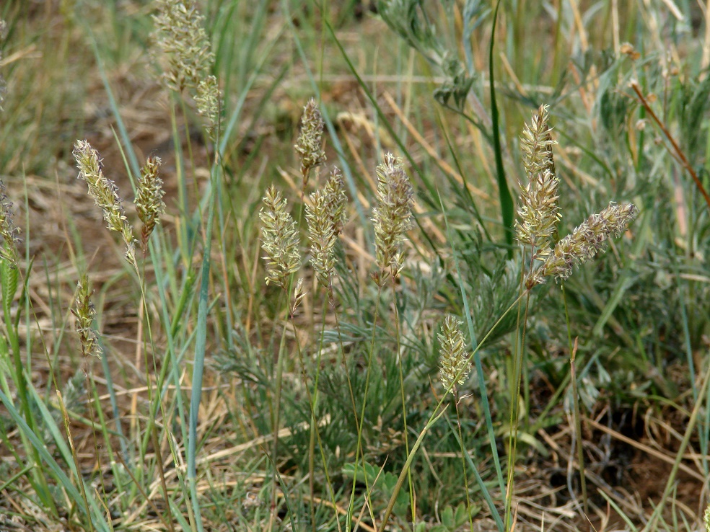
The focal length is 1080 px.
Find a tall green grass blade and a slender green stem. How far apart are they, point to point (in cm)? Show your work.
Tall green grass blade: pixel (475, 360), depth ≈ 43.6 cm
Slender green stem: pixel (576, 403), depth ≈ 43.1 cm
Difference in the image plane ≈ 4.3 cm
Depth difference = 43.6 - 43.1 = 0.5 cm
Total distance = √(difference in the image plane² + depth difference²) = √(4.3² + 0.5²) = 4.3 cm
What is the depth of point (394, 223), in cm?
37.4
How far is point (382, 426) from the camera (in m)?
0.541
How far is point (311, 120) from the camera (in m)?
0.411
